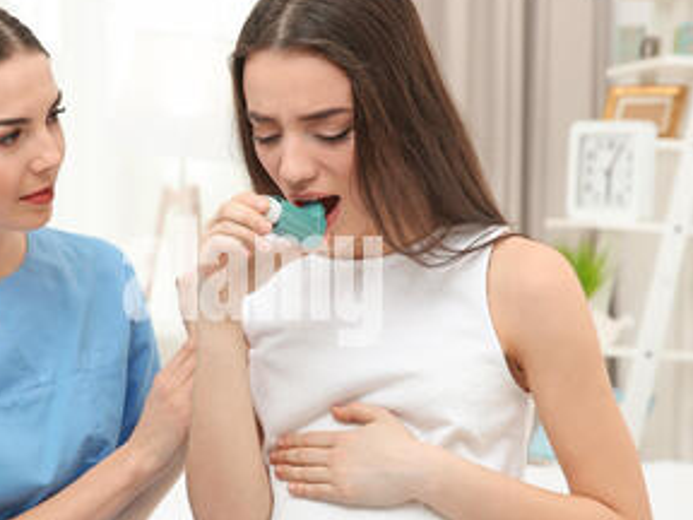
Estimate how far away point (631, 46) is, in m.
3.18
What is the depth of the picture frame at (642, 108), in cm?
300.6
